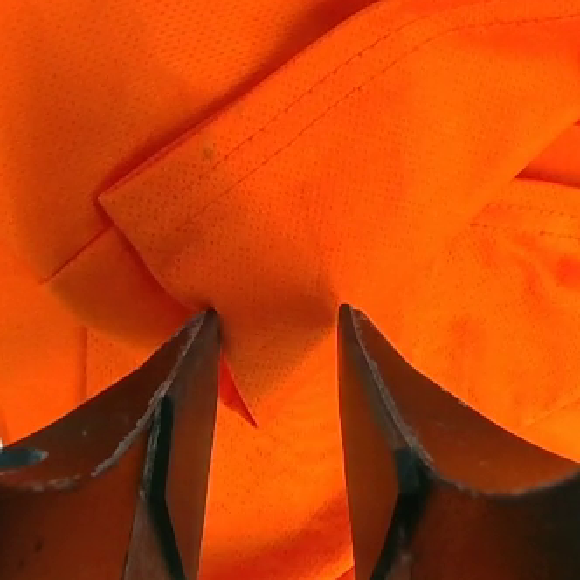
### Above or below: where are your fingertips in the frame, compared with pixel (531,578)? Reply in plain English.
In the frame, the fingertips are above pixel (531,578).

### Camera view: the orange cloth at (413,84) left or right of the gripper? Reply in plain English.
The side of the gripper that the orange cloth at (413,84) is on is the right.

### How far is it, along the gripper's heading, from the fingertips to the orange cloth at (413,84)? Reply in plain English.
Ignoring sideways offset, the orange cloth at (413,84) is ahead of the fingertips along the gripper's axis by 4 cm.

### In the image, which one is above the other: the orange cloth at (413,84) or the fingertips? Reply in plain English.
The orange cloth at (413,84) appears above the fingertips in the image.

